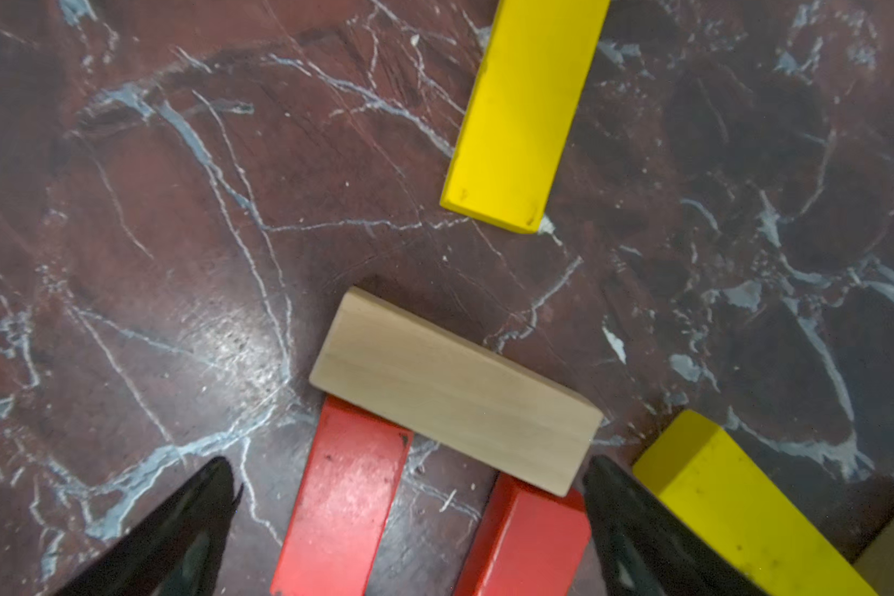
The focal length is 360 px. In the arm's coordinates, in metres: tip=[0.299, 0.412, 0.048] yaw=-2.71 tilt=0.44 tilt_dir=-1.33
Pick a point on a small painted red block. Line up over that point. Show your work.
Small painted red block: pixel (360, 446)
Going straight down, the gripper lands at: (404, 437)
Gap right in the picture: about -0.013 m
Gap up in the picture: about -0.003 m
Picture right, in the arm's axes = (cos(yaw), sin(yaw)) = (cos(-2.71), sin(-2.71)) = (-0.908, -0.418)
Picture up, in the arm's axes = (-sin(yaw), cos(yaw)) = (0.418, -0.908)
Move = gap right * picture right + gap up * picture up = -0.013 * (-0.908, -0.418) + (-0.003) * (0.418, -0.908) = (0.011, 0.008) m
Goal = tip + move = (0.299, 0.412) + (0.011, 0.008) = (0.310, 0.420) m
Length of the move = sqrt(0.011^2 + 0.008^2) = 0.014 m
Lined up before moving (within 0.02 m)? 0.014 < 0.02, so yes
